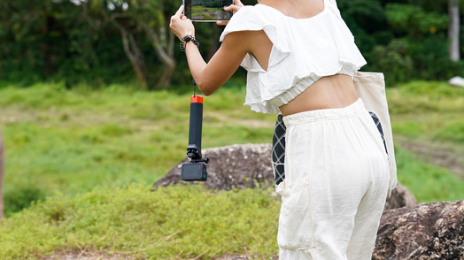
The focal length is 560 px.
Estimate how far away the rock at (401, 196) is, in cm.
387.5
